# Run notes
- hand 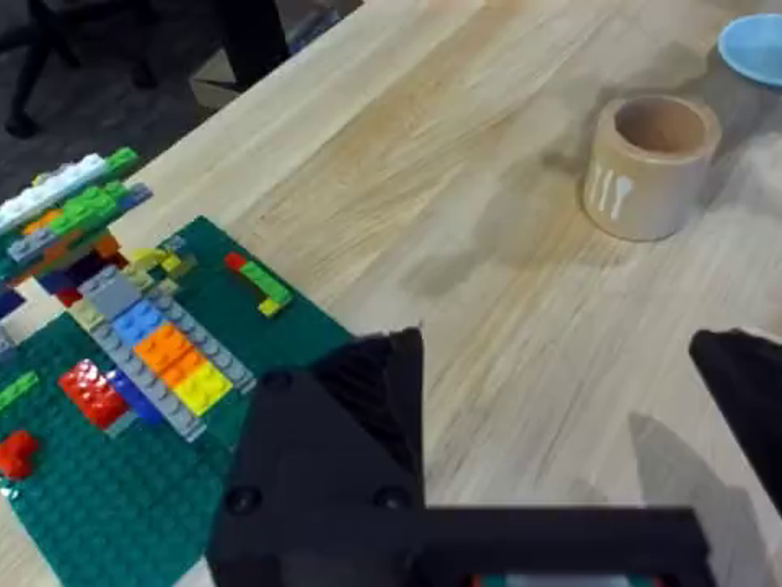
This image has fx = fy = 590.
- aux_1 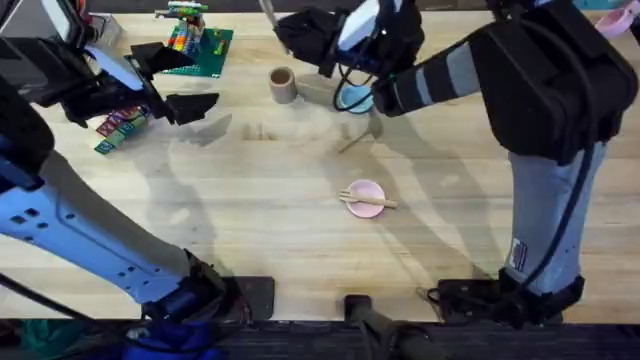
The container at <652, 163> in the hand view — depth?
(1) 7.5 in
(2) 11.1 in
(2)
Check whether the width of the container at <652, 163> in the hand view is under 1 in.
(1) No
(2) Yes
(1)
